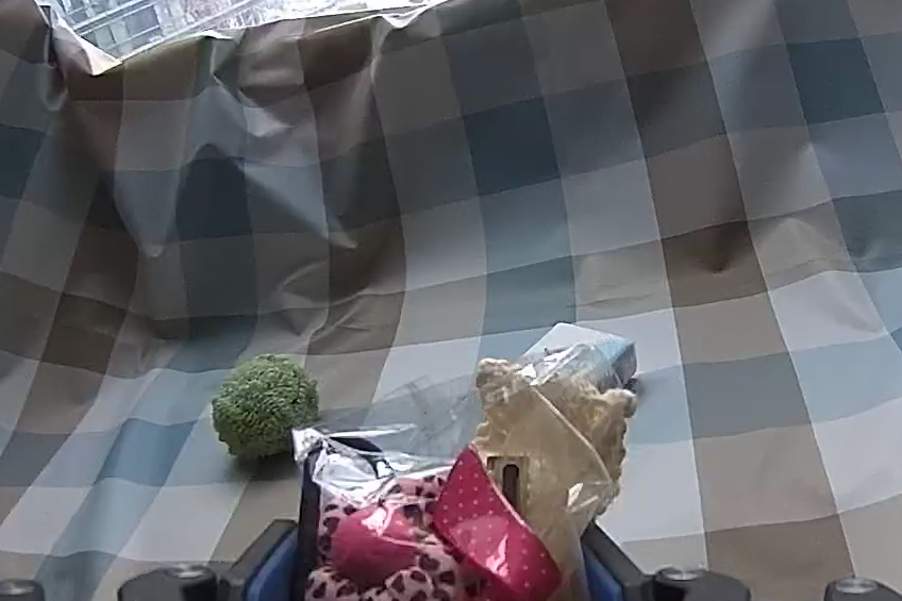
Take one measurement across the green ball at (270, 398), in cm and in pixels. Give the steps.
Physical span ≈ 6.6 cm
Edge pixels: (229, 450), (298, 365)
Span in the image = √((298 − 229)² + (450 − 365)²) = 109 px
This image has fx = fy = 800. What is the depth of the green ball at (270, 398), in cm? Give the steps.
Distance from the camera = focal length × physical span ÷ span in the image = 800 × 6.6 ÷ 109 = 48.4 cm
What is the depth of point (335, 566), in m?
0.114
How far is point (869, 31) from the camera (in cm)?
50.7
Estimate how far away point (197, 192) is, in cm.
60.9
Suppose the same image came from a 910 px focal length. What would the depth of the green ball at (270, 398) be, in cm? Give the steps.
Distance from the camera = focal length × physical span ÷ span in the image = 910 × 6.6 ÷ 109 = 55.1 cm
